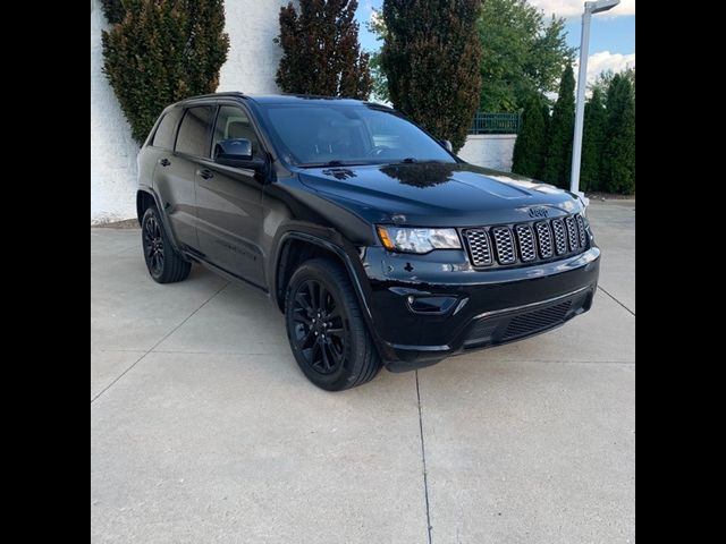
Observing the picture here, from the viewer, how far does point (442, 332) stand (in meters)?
2.89

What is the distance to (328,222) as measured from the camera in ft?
10.4

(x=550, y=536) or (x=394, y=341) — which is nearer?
(x=550, y=536)

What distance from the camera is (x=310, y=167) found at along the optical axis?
3697mm

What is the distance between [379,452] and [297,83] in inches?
313

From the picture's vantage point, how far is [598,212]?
1084 cm

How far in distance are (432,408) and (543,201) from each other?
4.46 ft

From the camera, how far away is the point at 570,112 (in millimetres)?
12523

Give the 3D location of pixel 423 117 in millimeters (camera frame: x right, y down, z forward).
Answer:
(1110, -2831, 10422)

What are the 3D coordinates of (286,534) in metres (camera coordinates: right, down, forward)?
(-0.30, 1.04, 2.26)

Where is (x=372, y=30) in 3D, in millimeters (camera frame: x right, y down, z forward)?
(431, -10836, 25500)

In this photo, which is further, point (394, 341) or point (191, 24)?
point (191, 24)

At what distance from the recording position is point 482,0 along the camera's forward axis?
10219 millimetres

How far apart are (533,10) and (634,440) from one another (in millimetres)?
28399

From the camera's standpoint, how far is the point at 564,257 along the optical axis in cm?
330

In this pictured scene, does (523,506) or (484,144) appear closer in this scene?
(523,506)

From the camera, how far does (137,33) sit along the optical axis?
8.45 metres

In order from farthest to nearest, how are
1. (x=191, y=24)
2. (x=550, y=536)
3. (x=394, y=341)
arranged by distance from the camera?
(x=191, y=24), (x=394, y=341), (x=550, y=536)

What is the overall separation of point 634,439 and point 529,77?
1045 inches

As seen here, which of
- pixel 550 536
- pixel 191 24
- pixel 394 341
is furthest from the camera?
pixel 191 24

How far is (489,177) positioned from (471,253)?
3.33 feet

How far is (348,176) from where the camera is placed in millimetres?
3477

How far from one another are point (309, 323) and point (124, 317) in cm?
225
